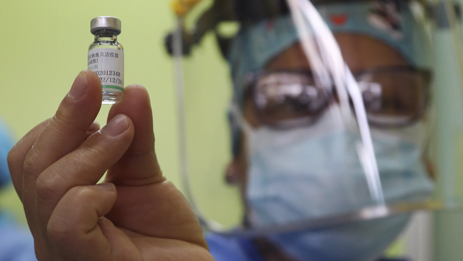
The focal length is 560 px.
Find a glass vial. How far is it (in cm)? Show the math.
Location: (107, 58)
Endpoints: (102, 16), (113, 103)
Size in the image = √((113 - 102)² + (103 - 16)²) = 88 px
Actual size ≈ 3.7 cm
Distance = focal length × actual size / size in the image = 560 × 3.7 / 88 = 23.5 cm
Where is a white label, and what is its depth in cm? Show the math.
Location: (108, 67)
Endpoints: (97, 48), (121, 91)
Size in the image = √((121 - 97)² + (91 - 48)²) = 49 px
Actual size ≈ 2.0 cm
Distance = focal length × actual size / size in the image = 560 × 2.0 / 49 = 22.9 cm
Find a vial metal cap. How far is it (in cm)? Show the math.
Location: (105, 24)
Endpoints: (90, 24), (120, 23)
Size in the image = √((120 - 90)² + (24 - 23)²) = 30 px
Actual size ≈ 1.3 cm
Distance = focal length × actual size / size in the image = 560 × 1.3 / 30 = 24.3 cm
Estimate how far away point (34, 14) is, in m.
0.26
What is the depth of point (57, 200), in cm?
22.9
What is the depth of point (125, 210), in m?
0.26
